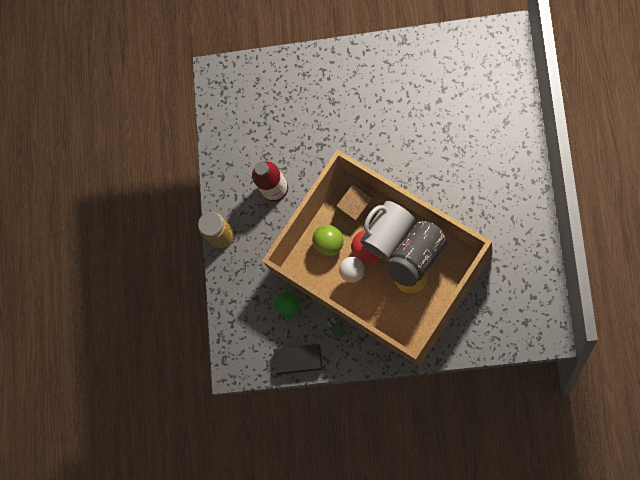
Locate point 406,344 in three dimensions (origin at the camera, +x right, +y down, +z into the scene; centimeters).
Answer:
(19.1, 23.1, 254.8)

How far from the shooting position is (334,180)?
2633 millimetres

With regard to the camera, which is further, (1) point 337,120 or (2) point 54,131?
(2) point 54,131

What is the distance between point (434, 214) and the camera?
2509 millimetres

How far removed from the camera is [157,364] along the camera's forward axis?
330.8cm

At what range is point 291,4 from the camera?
3.516m

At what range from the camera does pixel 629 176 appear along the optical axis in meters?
3.232

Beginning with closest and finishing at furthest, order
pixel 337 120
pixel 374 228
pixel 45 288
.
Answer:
pixel 374 228
pixel 337 120
pixel 45 288

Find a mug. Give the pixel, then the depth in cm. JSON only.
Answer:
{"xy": [386, 229], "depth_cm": 246.6}

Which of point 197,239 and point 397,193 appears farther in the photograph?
point 197,239

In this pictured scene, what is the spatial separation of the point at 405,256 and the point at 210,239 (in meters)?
0.454

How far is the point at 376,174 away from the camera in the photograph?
8.301ft

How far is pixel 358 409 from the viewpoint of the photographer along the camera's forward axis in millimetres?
3190

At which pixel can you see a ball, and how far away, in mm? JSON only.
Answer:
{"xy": [351, 269], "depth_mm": 2516}

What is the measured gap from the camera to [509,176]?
8.555 ft

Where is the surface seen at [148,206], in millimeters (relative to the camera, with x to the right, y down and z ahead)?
(-510, -100, 3429)

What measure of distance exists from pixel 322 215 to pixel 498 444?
900mm

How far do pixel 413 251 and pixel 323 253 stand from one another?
9.37 inches

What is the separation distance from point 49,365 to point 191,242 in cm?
54.5
